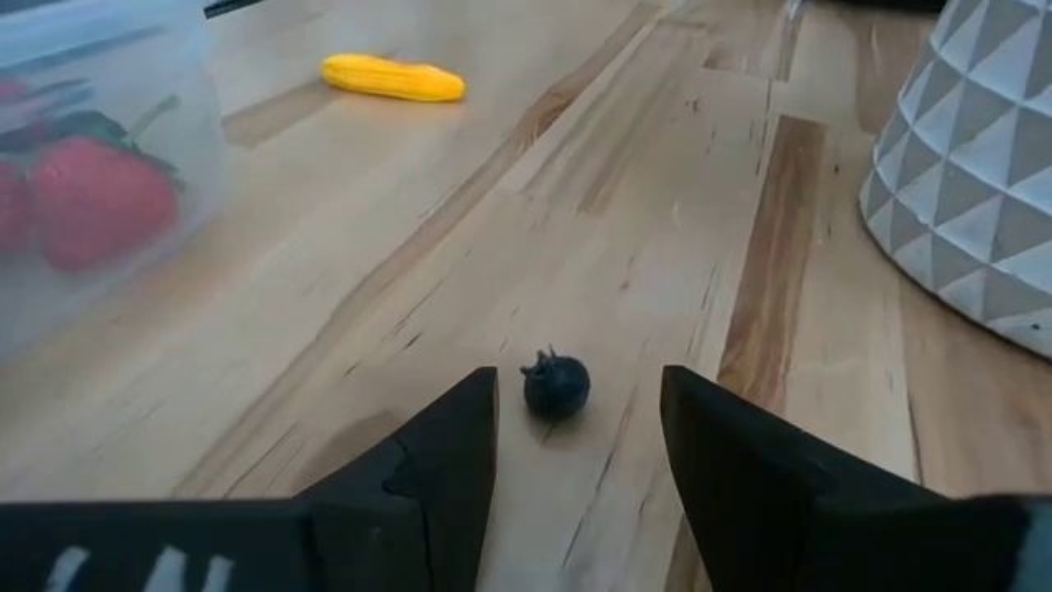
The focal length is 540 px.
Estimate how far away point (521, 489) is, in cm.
10.9
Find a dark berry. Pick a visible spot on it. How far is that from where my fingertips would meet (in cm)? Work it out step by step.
Where the fingertips would meet: at (588, 388), depth ≈ 10.9 cm
Dark berry: at (558, 387), depth ≈ 11.6 cm
Ahead = object depth − fingertip depth = 11.6 − 10.9 = 0.7 cm
Right of the fingertips ≈ -0.6 cm
Down from the fingertips ≈ 0.1 cm
Distance = √(ahead² + right² + down²) = √(0.7² + (-0.6)² + 0.1²) = 0.9 cm
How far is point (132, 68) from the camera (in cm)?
11.7
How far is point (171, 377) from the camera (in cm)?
12.5
